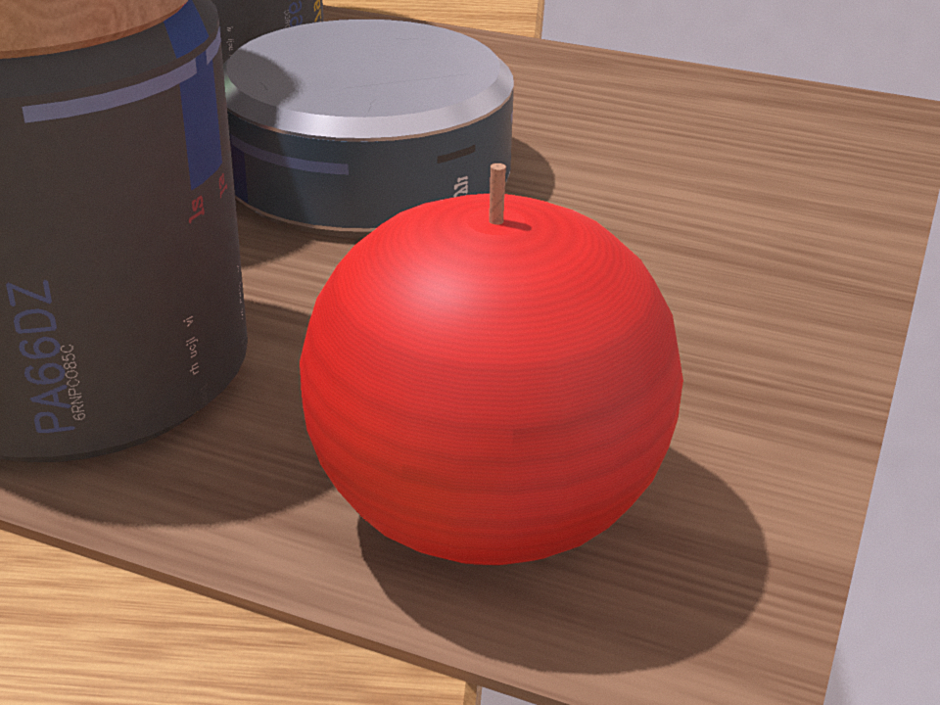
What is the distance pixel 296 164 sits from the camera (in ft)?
1.090

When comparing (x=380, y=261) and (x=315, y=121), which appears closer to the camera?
(x=380, y=261)

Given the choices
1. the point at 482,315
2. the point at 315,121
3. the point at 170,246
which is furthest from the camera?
the point at 315,121

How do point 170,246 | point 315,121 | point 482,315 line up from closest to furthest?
1. point 482,315
2. point 170,246
3. point 315,121

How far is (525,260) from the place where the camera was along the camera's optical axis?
0.207 metres

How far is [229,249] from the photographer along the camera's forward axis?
26.5 centimetres

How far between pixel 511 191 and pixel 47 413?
16.7cm

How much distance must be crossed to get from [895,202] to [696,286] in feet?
0.274

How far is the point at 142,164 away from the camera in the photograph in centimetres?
23.1

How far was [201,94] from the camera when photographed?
0.240m

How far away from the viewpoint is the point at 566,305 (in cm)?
20.4

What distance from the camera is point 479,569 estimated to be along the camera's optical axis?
23.7 centimetres

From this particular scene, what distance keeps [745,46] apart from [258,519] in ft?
8.889

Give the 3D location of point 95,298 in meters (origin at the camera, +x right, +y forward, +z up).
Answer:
(-0.070, 0.237, 0.010)

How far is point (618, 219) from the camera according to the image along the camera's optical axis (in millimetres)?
357

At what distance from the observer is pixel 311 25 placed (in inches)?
15.13

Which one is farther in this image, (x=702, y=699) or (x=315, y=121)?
(x=315, y=121)

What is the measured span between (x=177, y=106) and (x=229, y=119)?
0.361ft

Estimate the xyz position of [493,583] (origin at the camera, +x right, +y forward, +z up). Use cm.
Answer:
(0.4, 23.4, -4.3)

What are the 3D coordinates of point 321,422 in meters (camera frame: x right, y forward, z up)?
(-0.025, 0.216, -0.012)

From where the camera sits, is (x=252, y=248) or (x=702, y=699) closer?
(x=702, y=699)

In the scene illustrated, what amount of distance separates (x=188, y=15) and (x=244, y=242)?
4.30 inches

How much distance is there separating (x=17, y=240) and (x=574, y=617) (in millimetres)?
120
